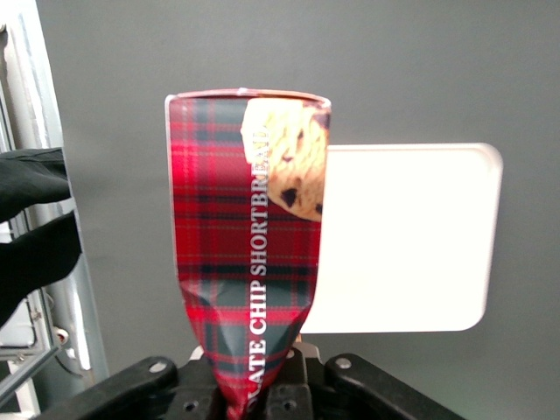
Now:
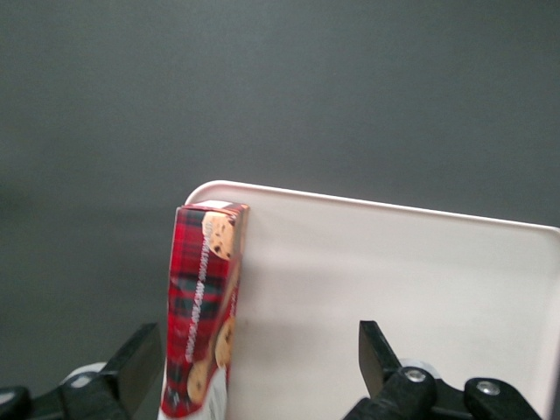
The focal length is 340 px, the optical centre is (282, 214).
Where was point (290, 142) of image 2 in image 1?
hidden
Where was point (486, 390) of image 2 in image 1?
on the gripper
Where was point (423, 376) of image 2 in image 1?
on the gripper
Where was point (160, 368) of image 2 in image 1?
on the gripper
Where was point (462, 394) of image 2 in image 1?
on the gripper
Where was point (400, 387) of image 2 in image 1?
on the gripper
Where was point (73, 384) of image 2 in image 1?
on the gripper
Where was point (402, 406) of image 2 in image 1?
on the gripper
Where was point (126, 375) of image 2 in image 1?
on the gripper
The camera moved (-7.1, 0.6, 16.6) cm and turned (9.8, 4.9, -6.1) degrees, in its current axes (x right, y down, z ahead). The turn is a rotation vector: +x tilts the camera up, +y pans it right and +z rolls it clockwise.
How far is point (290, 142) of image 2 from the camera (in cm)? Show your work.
Match in image 1: hidden, so can't triangulate
Estimated depth: about 30.5 cm
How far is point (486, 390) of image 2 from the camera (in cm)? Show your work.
Match in image 1: it moves with the camera, so can't triangulate
Estimated depth: about 9.3 cm
